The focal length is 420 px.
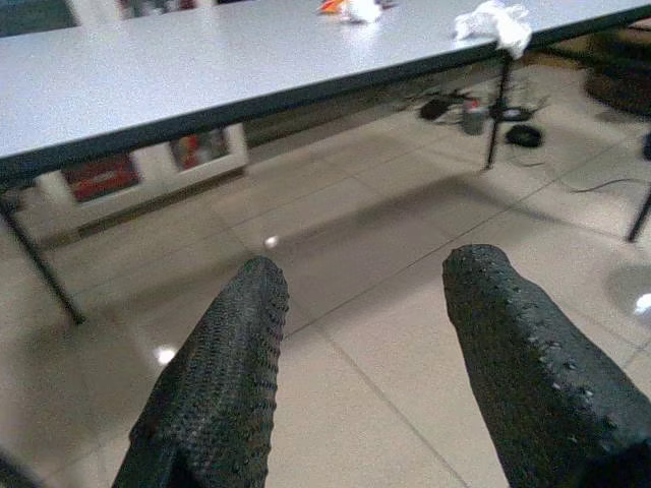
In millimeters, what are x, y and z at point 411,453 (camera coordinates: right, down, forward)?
(158, 407, 796)

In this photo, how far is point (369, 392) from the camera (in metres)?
0.895

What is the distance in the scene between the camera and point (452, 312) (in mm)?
96

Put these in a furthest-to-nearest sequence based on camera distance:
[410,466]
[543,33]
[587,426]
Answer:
[410,466] → [543,33] → [587,426]

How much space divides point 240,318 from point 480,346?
0.146ft

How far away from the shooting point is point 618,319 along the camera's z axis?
0.993 m

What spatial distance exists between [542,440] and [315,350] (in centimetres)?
95.7

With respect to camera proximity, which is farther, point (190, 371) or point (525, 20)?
point (525, 20)

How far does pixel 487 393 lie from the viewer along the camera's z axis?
0.245ft

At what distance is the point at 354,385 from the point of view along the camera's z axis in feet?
2.985

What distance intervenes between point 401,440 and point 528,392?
84.3 cm

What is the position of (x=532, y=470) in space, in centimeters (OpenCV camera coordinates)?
(3.2, 3.5, 6.4)

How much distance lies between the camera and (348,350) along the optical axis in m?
0.982

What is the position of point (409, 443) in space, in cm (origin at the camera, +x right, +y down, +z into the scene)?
(15.6, 39.4, 81.1)

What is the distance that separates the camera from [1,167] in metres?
0.337

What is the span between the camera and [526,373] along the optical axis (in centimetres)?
6.4

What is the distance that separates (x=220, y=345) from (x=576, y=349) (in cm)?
5.5

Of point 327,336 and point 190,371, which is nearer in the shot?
point 190,371

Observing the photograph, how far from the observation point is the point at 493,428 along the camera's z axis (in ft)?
0.245

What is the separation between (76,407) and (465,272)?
3.509 ft

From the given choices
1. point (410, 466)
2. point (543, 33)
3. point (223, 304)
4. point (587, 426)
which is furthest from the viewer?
point (410, 466)

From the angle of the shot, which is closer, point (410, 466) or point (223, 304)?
point (223, 304)

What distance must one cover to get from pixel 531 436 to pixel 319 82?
424 millimetres
